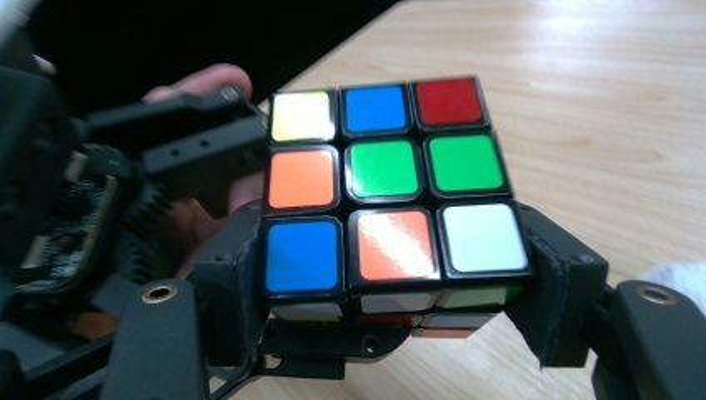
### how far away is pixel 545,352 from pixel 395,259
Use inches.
1.4 inches

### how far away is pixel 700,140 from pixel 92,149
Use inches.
12.9 inches

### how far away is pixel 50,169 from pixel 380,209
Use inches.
3.4 inches

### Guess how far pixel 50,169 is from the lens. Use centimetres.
9.4 centimetres

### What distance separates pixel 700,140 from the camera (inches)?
9.1 inches

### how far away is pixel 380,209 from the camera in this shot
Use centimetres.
8.1 centimetres

